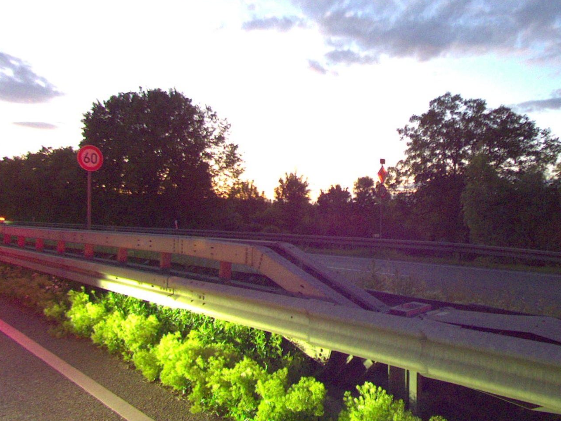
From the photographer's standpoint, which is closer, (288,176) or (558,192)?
(558,192)

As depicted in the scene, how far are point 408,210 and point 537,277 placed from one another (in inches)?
976

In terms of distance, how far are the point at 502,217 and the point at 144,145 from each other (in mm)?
26523

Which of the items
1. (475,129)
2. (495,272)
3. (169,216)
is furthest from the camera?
(169,216)

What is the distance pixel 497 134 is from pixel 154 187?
2691cm

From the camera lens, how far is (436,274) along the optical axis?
12209 millimetres

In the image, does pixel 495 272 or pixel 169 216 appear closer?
pixel 495 272

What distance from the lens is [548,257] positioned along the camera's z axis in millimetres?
12905

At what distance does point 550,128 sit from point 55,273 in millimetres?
18256

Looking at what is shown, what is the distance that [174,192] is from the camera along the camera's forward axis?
1322 inches

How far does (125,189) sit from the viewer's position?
125ft

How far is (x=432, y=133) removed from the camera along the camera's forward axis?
3143 cm

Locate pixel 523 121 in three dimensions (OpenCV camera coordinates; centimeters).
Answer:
(1923, -687, 3274)

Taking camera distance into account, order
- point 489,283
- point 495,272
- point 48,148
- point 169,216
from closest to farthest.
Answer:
point 489,283 < point 495,272 < point 169,216 < point 48,148

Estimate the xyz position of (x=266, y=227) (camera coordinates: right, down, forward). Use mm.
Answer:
(-1797, 2322, 61541)

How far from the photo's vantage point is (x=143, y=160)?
32797mm

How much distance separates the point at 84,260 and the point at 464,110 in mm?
32270

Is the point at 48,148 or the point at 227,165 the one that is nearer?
the point at 227,165

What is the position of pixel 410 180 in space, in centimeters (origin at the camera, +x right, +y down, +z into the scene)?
(1047, -235, 3415)

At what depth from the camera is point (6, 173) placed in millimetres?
65140

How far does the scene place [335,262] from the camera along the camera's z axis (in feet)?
51.2

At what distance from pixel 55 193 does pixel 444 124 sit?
142 feet

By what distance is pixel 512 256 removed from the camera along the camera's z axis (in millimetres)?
13656
